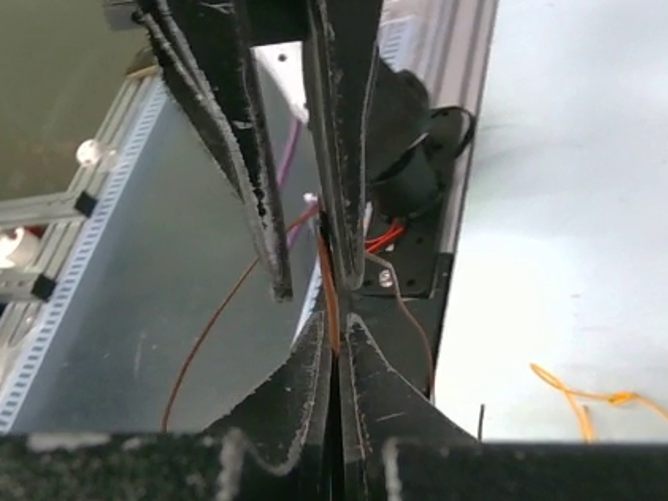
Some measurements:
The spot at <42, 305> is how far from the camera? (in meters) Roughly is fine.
About 0.76 meters.
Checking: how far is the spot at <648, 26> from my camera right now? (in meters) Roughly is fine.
About 0.54 meters.
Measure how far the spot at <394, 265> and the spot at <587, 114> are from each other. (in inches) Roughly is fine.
About 8 inches.
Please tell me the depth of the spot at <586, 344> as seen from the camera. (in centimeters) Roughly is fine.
About 42 centimeters.
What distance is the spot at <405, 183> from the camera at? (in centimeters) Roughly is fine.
About 51 centimeters.
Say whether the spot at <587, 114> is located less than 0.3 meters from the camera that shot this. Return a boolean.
False
